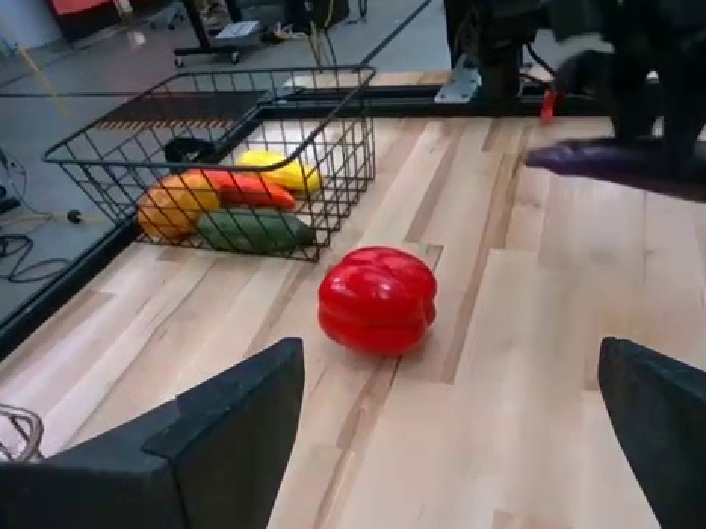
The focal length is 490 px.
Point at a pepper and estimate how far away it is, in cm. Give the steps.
Pixel: (375, 301)
Opposite edges: (318, 301), (434, 301)
Apparent span = 434 - 318 = 116 px
Physical span ≈ 8.4 cm
Distance = focal length · physical span / apparent span = 490 · 8.4 / 116 = 35.5 cm
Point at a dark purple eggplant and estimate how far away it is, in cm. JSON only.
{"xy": [647, 167], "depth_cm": 33.7}
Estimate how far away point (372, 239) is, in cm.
49.6
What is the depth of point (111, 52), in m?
4.732
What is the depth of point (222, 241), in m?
0.505
